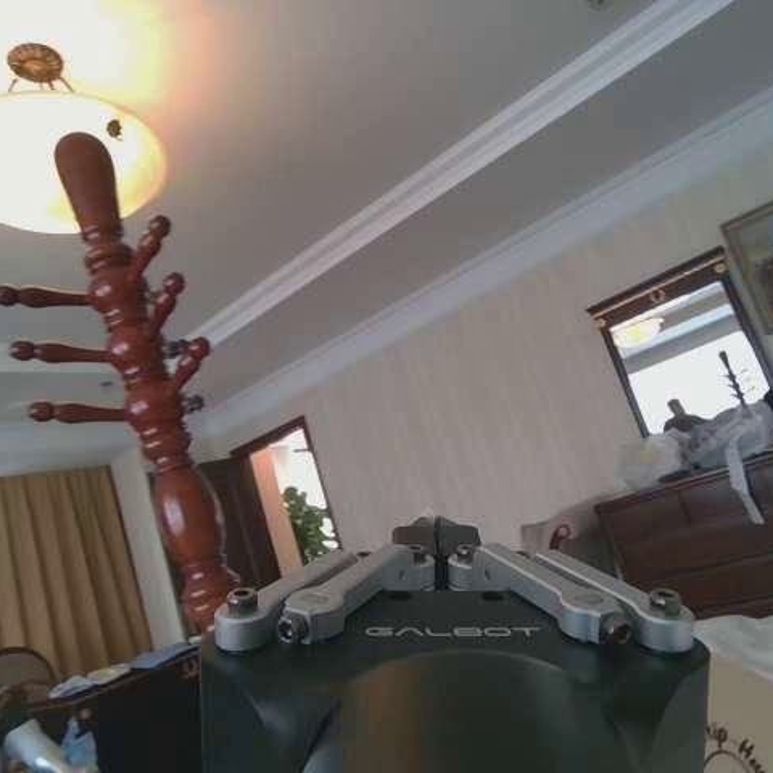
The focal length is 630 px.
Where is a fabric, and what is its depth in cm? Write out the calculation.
Position in the image: (8, 562)
Opposite edges: (7, 478), (27, 645)
Size in the image = √((27 - 7)² + (645 - 478)²) = 168 px
Real size ≈ 118.6 cm
Distance from the camera = focal length · real size / size in the image = 630 · 118.6 / 168 = 444.8 cm
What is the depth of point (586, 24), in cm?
239.9
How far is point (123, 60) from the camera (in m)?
1.878
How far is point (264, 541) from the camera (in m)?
5.346
